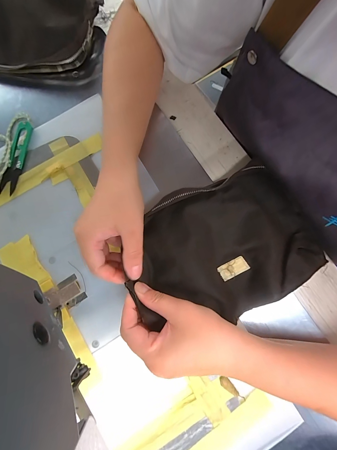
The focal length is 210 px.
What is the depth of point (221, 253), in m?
0.218
